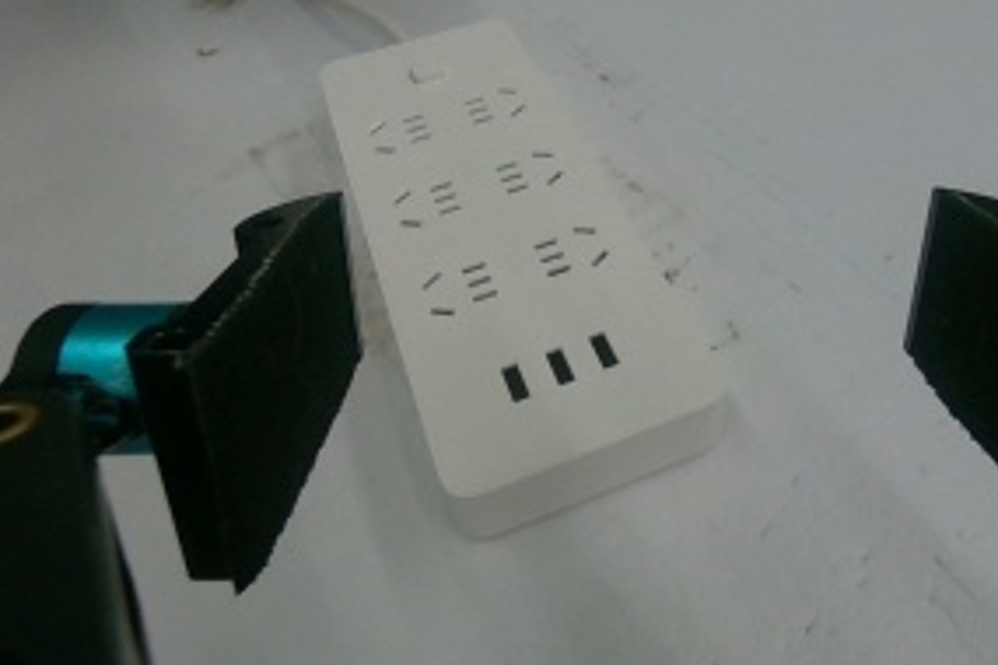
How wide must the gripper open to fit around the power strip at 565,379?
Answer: 8.4 cm.
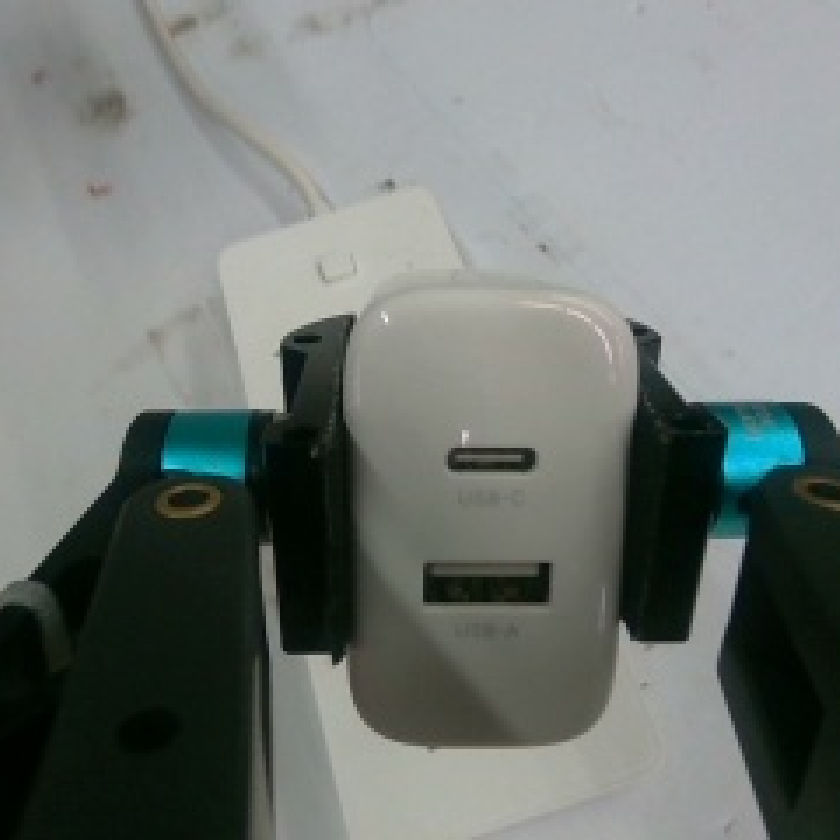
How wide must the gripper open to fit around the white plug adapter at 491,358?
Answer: 3.2 cm.
